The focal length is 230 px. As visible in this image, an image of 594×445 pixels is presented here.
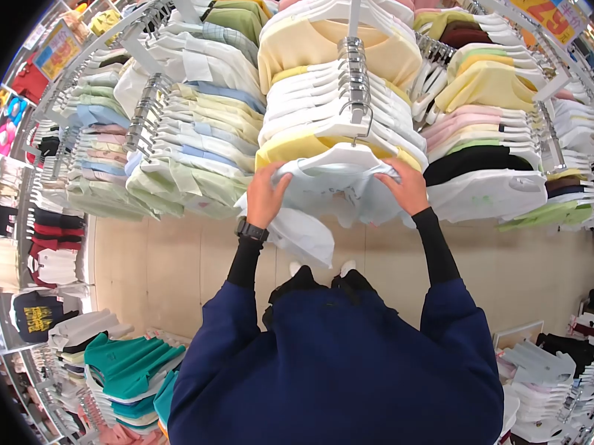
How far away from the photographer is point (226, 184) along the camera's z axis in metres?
0.535

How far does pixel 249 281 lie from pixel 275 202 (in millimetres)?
159

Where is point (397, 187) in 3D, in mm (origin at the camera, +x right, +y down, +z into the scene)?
(192, -69, 406)

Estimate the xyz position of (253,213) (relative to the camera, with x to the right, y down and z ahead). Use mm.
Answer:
(-80, -17, 413)

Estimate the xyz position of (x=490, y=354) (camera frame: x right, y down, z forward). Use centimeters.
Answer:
(29.5, 20.5, 20.9)

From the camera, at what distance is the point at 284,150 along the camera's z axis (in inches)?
19.92

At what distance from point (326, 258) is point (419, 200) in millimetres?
274

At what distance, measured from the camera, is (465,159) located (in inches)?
19.40

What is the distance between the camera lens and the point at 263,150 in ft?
1.715

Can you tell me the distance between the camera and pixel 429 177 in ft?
1.994

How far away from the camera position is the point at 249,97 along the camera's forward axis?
0.596 meters

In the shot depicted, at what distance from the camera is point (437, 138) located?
56.8cm

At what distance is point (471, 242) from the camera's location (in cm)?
144.2

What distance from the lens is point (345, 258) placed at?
1465mm
